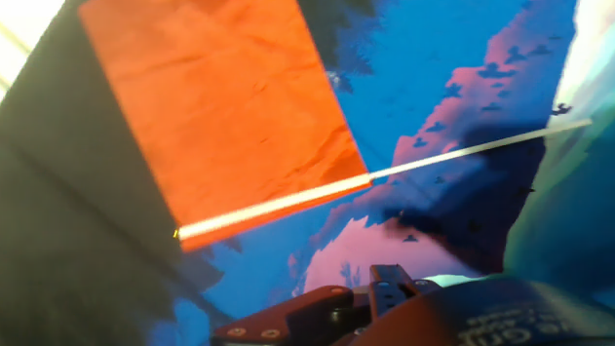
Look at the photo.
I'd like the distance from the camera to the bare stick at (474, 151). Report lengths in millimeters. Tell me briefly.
It's 403mm away.
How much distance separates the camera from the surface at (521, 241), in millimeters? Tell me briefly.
About 409mm.
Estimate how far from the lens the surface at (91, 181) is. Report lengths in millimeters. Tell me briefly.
The surface at (91, 181) sits about 458mm away.
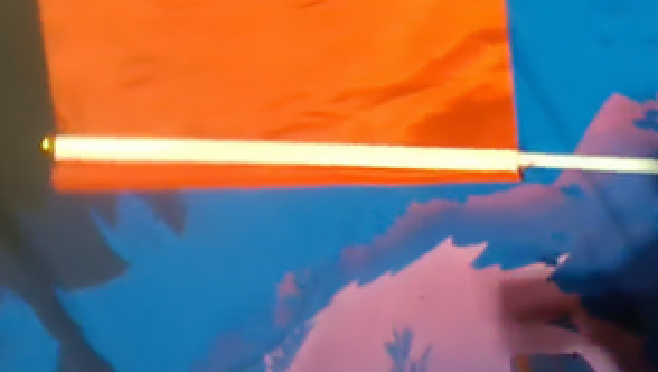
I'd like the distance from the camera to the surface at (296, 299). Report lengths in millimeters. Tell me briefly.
It's 442mm away.
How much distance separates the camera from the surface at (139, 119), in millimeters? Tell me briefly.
About 440mm.
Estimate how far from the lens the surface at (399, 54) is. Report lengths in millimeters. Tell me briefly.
The surface at (399, 54) sits about 417mm away.
